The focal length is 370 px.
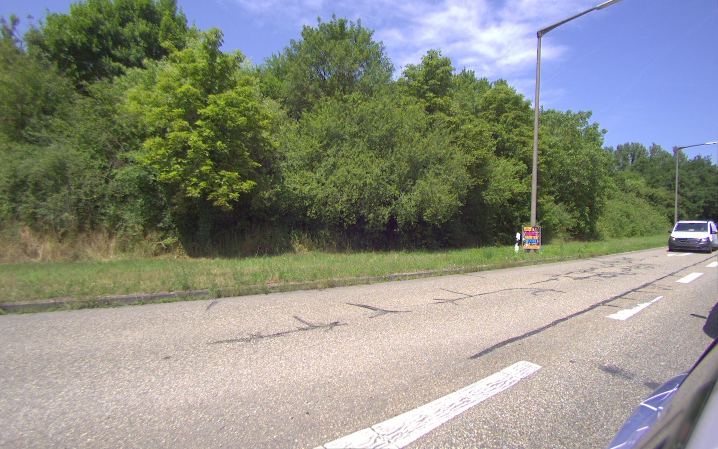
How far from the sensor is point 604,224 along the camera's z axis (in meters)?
35.6

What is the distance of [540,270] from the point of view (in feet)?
36.9

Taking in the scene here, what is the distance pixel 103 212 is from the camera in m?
12.7

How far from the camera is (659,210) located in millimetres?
53026

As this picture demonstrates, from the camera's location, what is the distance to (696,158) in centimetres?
6105

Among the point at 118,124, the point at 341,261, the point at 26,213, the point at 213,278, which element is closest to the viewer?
the point at 213,278

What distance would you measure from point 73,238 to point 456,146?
47.8 feet

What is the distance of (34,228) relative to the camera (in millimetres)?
11551

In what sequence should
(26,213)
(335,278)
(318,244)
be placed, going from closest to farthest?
(335,278)
(26,213)
(318,244)

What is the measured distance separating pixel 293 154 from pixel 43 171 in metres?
7.99

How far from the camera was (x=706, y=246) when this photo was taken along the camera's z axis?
68.3ft

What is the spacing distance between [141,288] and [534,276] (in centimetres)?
939

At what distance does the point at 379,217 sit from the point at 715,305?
30.9 feet

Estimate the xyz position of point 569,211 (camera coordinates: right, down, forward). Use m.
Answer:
(16.96, -0.67, 29.29)

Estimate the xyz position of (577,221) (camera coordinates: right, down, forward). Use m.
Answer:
(17.45, 0.10, 29.01)

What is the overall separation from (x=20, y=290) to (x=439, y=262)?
9479 mm

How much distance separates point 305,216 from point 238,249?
325 centimetres

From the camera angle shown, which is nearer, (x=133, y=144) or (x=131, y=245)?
(x=131, y=245)

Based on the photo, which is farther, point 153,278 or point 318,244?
point 318,244

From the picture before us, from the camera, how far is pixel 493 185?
1848cm

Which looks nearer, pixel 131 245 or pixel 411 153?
pixel 131 245

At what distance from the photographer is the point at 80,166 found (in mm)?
12068

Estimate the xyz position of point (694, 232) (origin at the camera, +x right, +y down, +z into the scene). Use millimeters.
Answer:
(19630, 672, 21402)
